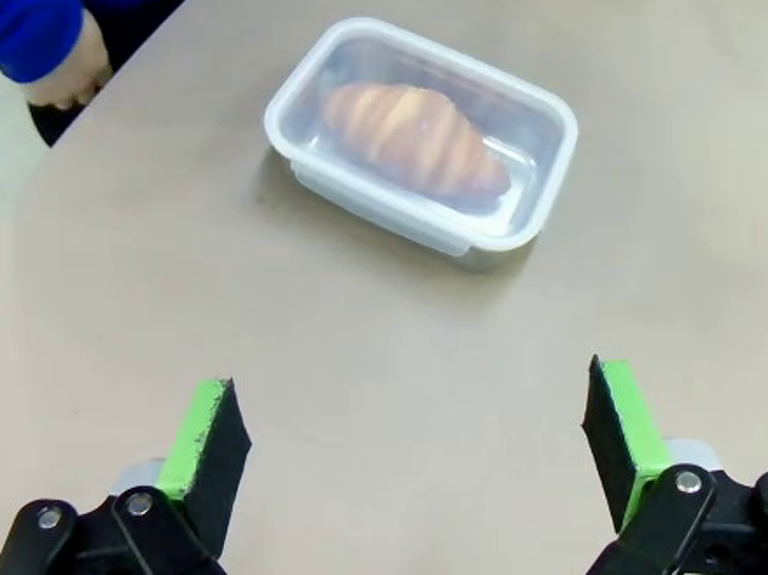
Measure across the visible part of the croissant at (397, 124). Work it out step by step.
Real span ~ 14.1 cm
Opposite edges: (337, 88), (505, 190)
Apparent span = sqrt((505 - 337)**2 + (190 - 88)**2) = 197 px
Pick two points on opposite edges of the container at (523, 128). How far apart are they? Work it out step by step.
Real span ~ 19.3 cm
Opposite edges: (287, 80), (554, 199)
Apparent span = sqrt((554 - 287)**2 + (199 - 80)**2) = 292 px
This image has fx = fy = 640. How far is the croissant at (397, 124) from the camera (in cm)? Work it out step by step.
Distance = focal length * real span / apparent span = 640 * 14.1 / 197 = 45.8 cm
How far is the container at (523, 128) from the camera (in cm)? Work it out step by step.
Distance = focal length * real span / apparent span = 640 * 19.3 / 292 = 42.3 cm
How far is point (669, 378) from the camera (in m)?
0.399
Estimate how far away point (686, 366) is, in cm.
40.5
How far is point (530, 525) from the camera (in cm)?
34.4
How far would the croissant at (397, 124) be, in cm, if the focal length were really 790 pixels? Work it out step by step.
Distance = focal length * real span / apparent span = 790 * 14.1 / 197 = 56.5 cm
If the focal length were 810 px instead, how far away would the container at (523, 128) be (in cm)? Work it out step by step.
Distance = focal length * real span / apparent span = 810 * 19.3 / 292 = 53.5 cm
